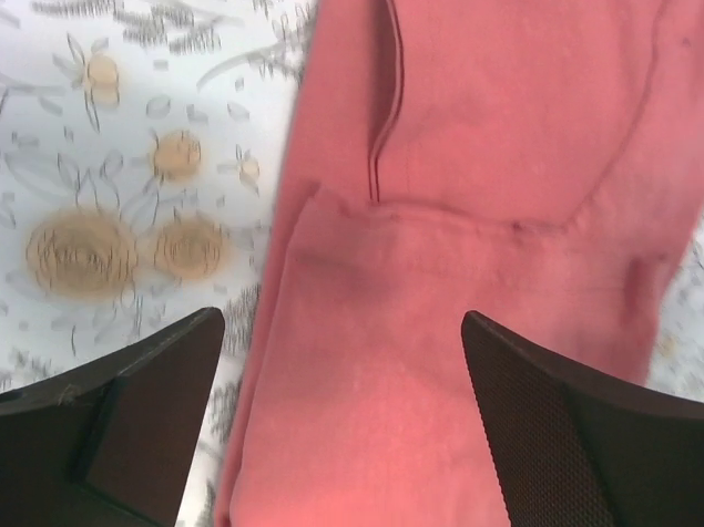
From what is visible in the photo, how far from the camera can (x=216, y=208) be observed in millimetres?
185

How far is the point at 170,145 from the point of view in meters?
0.173

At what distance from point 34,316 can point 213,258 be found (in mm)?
74

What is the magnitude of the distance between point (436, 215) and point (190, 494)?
0.186m

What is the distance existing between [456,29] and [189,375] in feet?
0.606

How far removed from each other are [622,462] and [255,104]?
0.559ft

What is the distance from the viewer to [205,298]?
0.632ft

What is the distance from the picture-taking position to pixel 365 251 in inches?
8.13

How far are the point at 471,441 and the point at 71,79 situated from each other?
0.259 m

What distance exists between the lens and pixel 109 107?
6.44 inches

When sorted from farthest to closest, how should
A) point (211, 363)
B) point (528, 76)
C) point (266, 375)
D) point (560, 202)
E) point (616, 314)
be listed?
point (616, 314)
point (560, 202)
point (528, 76)
point (266, 375)
point (211, 363)

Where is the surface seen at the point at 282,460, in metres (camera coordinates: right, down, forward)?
(-0.033, 0.093, 0.204)

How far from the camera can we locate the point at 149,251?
180 millimetres

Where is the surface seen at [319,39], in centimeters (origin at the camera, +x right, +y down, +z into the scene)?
(-1.3, -9.4, 18.1)

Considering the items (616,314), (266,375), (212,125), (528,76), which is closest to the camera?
(212,125)

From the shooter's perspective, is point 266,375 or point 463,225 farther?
point 463,225

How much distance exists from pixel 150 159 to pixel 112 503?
0.131m

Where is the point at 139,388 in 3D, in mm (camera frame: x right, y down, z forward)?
(-45, 27, 91)

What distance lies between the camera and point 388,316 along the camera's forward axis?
0.214m

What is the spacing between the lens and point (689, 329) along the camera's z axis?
1.004ft

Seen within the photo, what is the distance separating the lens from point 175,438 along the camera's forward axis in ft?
0.362

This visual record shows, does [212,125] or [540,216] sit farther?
[540,216]

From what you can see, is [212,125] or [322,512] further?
[322,512]
